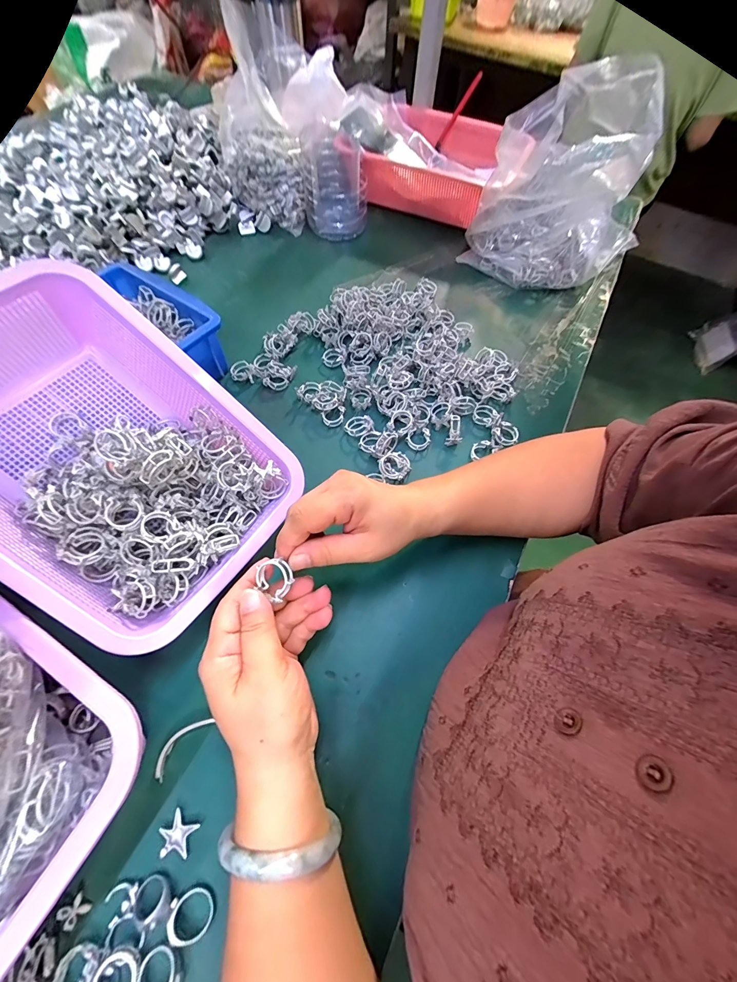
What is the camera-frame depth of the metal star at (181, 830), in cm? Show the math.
Opposite edges: (180, 807), (180, 857)
Physical span across the view ≈ 3.3 cm
Span in the image = 857 - 807 = 50 px
Focal length ≈ 350 px
Depth = focal length * physical span / span in the image = 350 * 3.3 / 50 = 23.1 cm
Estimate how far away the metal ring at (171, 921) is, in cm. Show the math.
Opposite edges: (191, 888), (191, 946)
Physical span across the view ≈ 3.6 cm
Span in the image = 946 - 888 = 58 px
Depth = focal length * physical span / span in the image = 350 * 3.6 / 58 = 21.7 cm
